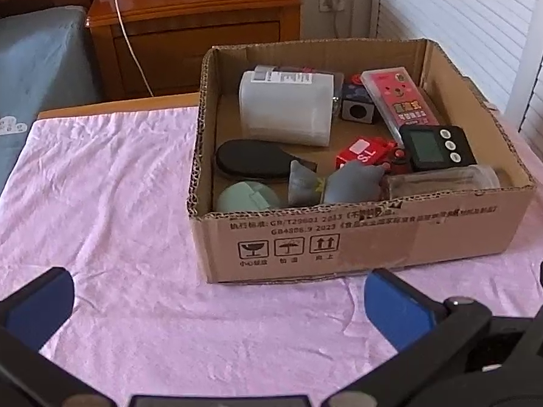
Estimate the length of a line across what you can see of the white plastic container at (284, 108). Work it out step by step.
Physical span ≈ 8.4 cm
Opposite edges: (238, 100), (334, 111)
Span in pixels = √((334 − 238)² + (111 − 100)²) = 97 px
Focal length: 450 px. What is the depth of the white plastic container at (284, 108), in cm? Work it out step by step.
Distance from the camera = focal length × physical span / span in pixels = 450 × 8.4 / 97 = 39.0 cm
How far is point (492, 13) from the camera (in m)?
0.711
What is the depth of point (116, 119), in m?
0.499
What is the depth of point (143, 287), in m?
0.330
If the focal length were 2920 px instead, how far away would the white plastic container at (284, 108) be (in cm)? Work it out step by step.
Distance from the camera = focal length × physical span / span in pixels = 2920 × 8.4 / 97 = 252.9 cm
